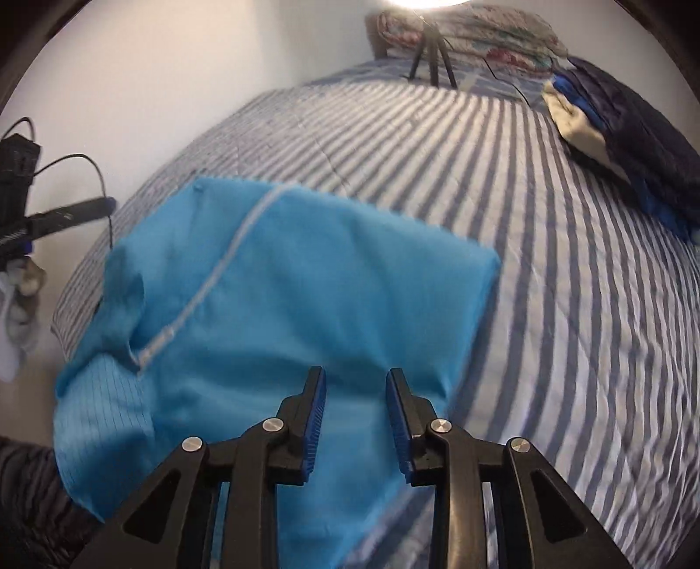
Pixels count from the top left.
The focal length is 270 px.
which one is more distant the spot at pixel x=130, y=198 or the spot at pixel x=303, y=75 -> spot at pixel x=303, y=75
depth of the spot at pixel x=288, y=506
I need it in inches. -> 3.7
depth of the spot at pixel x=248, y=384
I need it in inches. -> 5.3
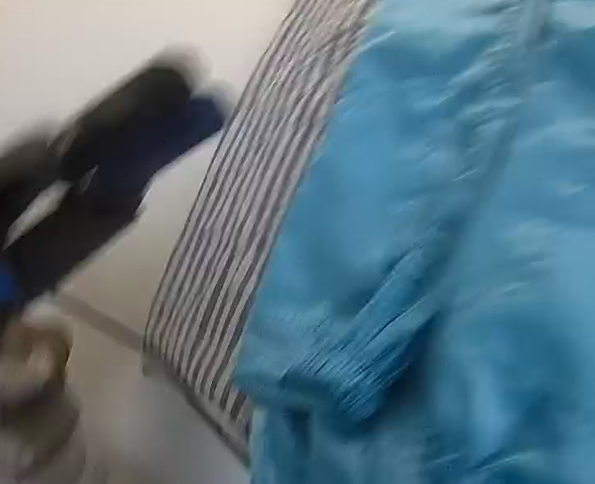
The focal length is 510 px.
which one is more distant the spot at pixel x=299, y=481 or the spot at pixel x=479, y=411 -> spot at pixel x=299, y=481
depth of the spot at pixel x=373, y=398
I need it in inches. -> 7.4
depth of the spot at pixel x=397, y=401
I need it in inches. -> 7.1
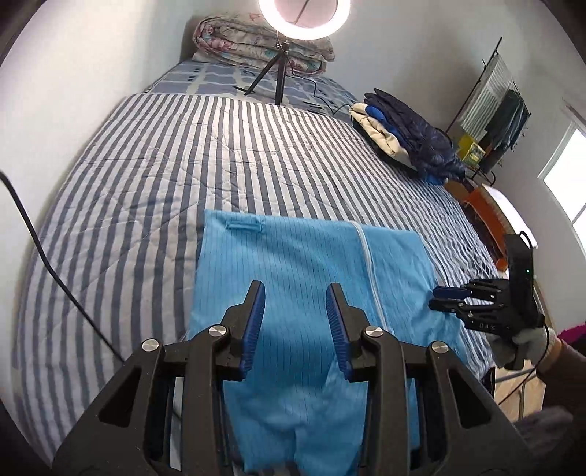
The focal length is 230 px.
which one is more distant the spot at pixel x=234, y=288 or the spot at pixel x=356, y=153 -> spot at pixel x=356, y=153
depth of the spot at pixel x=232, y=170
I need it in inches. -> 12.7
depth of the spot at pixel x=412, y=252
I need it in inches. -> 11.4
